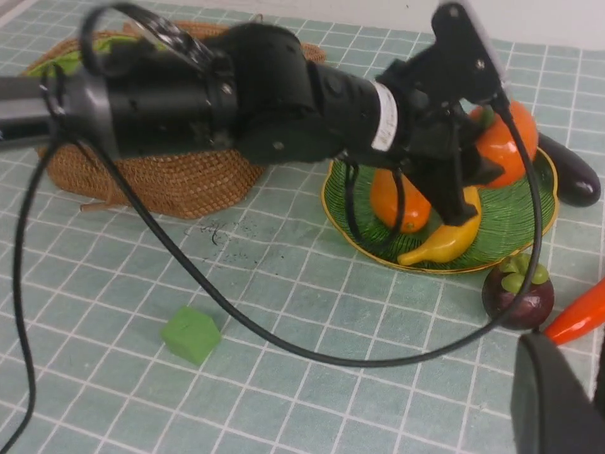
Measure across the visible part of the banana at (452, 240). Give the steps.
Real size ≈ 3.6 cm
Opposite edges: (439, 227), (464, 251)
Size in pixels = √((464 − 439)² + (251 − 227)²) = 35 px
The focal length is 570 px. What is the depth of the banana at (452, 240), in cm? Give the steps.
Depth = focal length × real size / size in pixels = 570 × 3.6 / 35 = 58.6 cm
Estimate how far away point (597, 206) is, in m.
0.632
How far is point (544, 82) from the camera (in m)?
0.795
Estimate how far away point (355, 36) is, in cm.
91.7
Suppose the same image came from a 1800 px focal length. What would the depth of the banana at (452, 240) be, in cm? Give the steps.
Depth = focal length × real size / size in pixels = 1800 × 3.6 / 35 = 185.1 cm
